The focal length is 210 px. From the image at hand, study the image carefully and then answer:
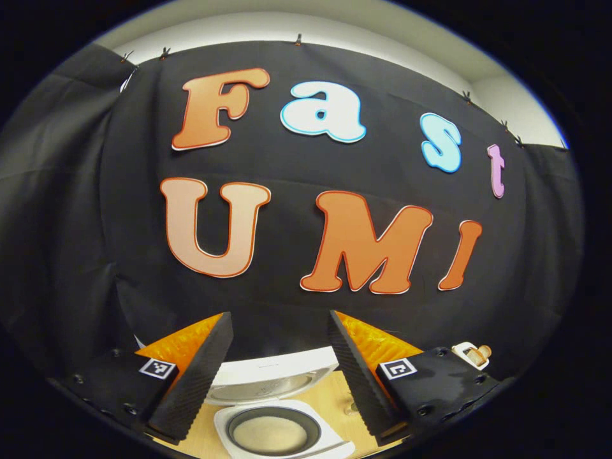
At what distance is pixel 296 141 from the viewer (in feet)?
1.611

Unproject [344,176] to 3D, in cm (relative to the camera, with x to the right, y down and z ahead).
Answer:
(10.4, -15.6, 51.3)

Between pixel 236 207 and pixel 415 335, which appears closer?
pixel 236 207

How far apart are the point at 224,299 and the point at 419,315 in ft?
2.310

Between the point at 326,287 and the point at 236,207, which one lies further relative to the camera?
the point at 326,287

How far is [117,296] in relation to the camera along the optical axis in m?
0.507

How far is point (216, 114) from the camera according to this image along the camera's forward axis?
45.7 cm

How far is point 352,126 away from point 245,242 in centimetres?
47.5

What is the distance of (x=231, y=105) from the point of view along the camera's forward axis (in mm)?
456

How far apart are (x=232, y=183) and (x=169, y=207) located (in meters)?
0.222

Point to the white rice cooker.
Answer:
(279, 440)

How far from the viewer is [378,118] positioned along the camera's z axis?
49.4 cm

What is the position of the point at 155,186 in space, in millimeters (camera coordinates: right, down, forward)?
(-463, -159, 498)

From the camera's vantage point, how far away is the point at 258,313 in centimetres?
57.3

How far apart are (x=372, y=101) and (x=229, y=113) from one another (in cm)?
42.7

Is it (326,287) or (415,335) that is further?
(415,335)

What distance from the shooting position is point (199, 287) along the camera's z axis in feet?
1.823

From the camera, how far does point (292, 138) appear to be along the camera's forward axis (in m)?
0.489
